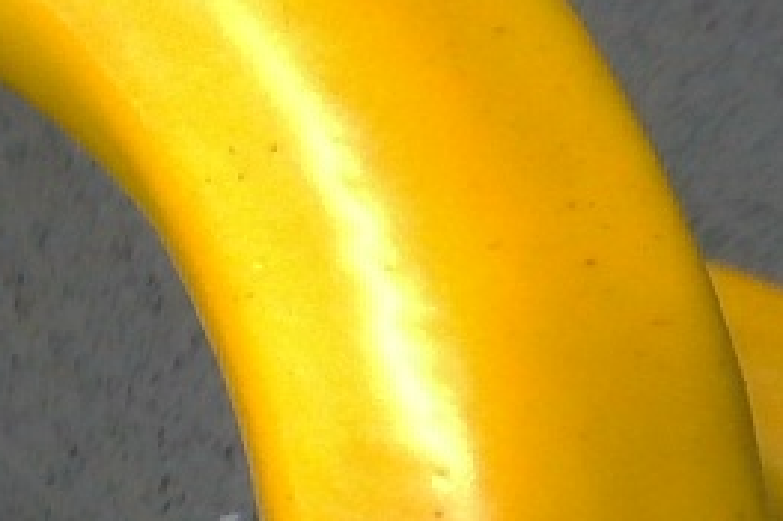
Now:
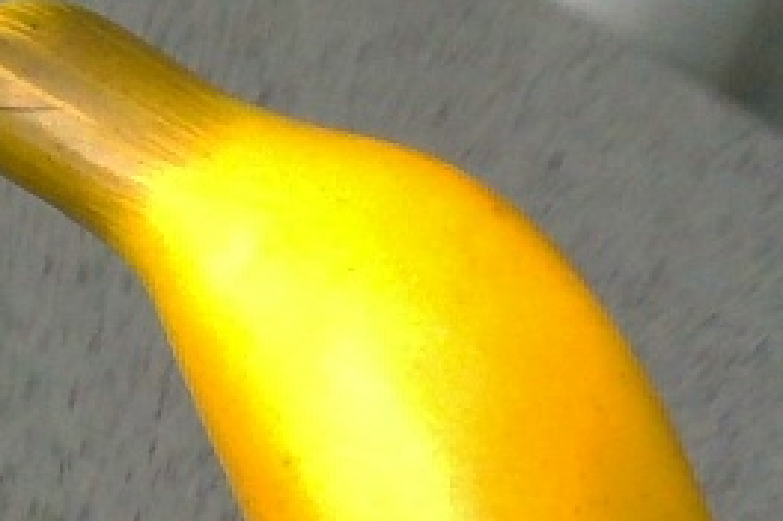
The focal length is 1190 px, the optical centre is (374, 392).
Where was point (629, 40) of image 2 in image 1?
out of view
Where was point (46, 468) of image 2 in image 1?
hidden
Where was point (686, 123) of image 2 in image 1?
out of view
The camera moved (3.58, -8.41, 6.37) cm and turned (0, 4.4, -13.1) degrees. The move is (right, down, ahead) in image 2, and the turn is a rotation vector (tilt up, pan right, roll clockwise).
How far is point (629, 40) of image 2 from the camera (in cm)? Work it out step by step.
In image 1: out of view, so can't triangulate
Depth by eye ≈ 30.9 cm
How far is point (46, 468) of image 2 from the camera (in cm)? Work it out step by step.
In image 1: hidden, so can't triangulate
Depth by eye ≈ 23.7 cm
